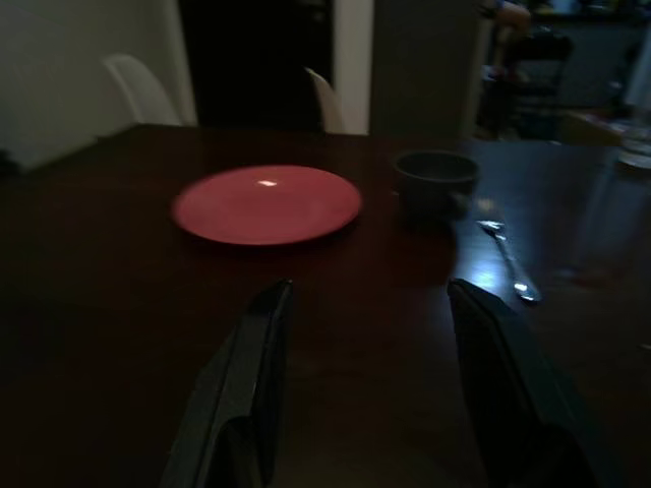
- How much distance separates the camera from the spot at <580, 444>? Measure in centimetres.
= 6.1
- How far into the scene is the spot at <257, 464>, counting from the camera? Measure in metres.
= 0.068
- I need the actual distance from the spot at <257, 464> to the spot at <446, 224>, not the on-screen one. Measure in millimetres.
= 416
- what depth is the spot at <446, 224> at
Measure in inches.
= 17.9
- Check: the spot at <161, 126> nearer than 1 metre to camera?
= yes
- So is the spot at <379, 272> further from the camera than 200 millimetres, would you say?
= yes
